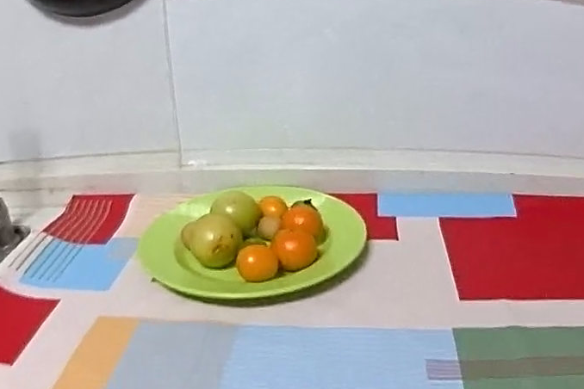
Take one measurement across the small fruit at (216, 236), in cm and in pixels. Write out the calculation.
Actual size ≈ 4.8 cm
Edge pixels: (202, 264), (226, 217)
Apparent size = sqrt((226 - 202)^2 + (264 - 217)^2) = 53 px
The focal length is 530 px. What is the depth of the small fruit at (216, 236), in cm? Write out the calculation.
Depth = focal length * actual size / apparent size = 530 * 4.8 / 53 = 48.0 cm
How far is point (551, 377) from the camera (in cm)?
35.1
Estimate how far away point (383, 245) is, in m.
0.53
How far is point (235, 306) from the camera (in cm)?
44.5
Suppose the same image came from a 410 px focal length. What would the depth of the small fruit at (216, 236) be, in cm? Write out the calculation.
Depth = focal length * actual size / apparent size = 410 * 4.8 / 53 = 37.1 cm
